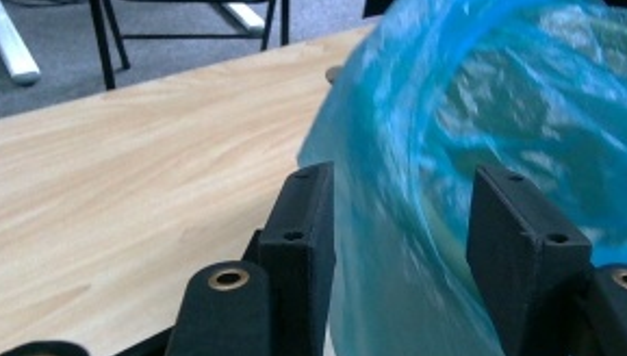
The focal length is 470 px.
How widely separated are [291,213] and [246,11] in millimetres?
1836

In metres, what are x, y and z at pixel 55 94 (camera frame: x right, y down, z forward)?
(-0.726, -0.236, 1.413)

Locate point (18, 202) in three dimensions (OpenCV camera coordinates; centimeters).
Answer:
(-21.2, 1.8, 36.1)

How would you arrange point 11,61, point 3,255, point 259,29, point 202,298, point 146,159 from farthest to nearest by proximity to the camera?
point 259,29, point 11,61, point 146,159, point 3,255, point 202,298

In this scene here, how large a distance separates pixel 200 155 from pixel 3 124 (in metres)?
0.163

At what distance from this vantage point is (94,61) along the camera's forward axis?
1.548 m

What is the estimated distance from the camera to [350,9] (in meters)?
2.014

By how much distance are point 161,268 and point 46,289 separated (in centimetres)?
6.9

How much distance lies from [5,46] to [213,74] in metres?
1.303

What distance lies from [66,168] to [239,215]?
0.143 metres

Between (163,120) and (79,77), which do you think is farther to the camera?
(79,77)

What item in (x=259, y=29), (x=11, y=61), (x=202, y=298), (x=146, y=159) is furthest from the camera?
(x=259, y=29)

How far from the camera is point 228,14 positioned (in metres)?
1.837

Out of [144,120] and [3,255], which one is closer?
[3,255]

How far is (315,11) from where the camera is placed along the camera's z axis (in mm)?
1965

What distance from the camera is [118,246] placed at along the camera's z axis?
1.123 ft

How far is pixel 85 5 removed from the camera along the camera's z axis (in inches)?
70.56

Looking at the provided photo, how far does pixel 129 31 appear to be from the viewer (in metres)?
1.685

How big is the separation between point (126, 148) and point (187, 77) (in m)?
0.119

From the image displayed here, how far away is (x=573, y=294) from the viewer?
0.071 metres

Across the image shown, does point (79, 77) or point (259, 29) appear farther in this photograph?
point (259, 29)

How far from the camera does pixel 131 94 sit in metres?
0.466

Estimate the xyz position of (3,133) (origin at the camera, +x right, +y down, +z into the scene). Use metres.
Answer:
(-0.252, -0.036, 0.411)
